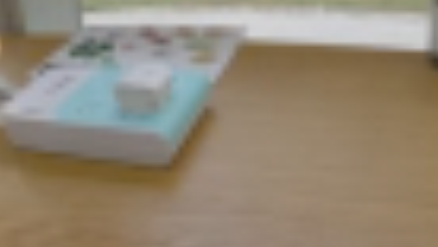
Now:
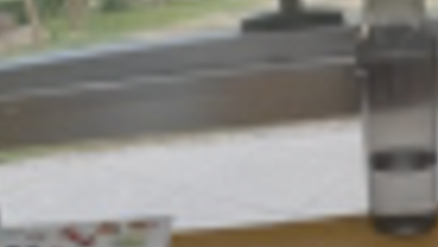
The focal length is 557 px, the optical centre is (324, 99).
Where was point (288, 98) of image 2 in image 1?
out of view
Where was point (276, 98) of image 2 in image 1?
out of view
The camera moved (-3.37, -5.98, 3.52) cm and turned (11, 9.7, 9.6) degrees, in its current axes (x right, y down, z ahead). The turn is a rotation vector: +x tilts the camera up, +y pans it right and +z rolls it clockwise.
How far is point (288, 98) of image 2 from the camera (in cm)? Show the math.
Match in image 1: out of view, so can't triangulate
Depth by eye ≈ 58.1 cm
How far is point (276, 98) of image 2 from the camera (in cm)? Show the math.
Match in image 1: out of view, so can't triangulate
Depth by eye ≈ 58.0 cm
